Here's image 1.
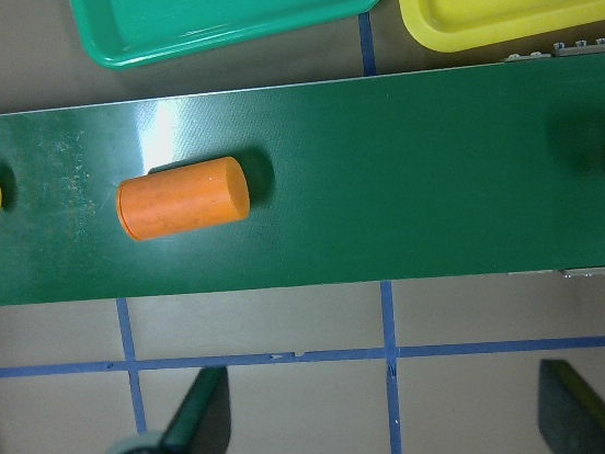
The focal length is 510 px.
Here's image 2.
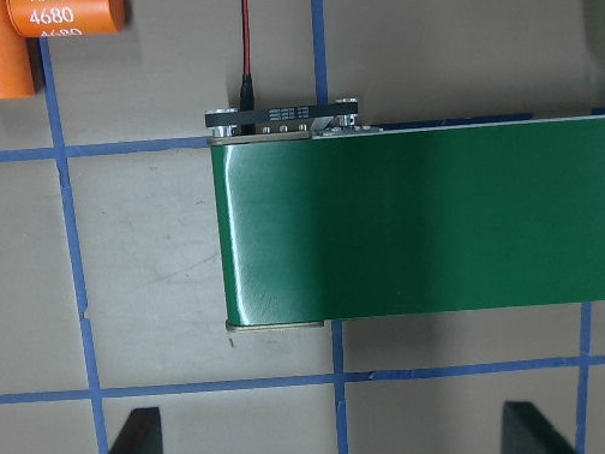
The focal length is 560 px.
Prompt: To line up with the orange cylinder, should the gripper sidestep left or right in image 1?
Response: Left

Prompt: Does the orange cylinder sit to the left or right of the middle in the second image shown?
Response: Left

